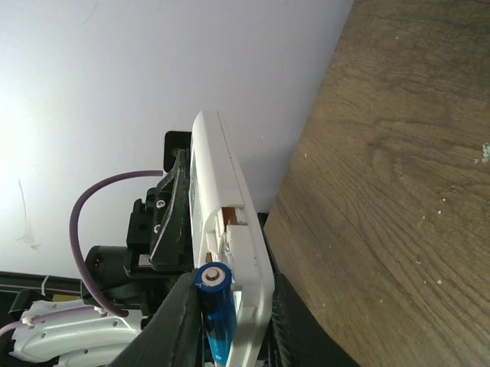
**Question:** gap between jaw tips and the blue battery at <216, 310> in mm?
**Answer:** 13 mm

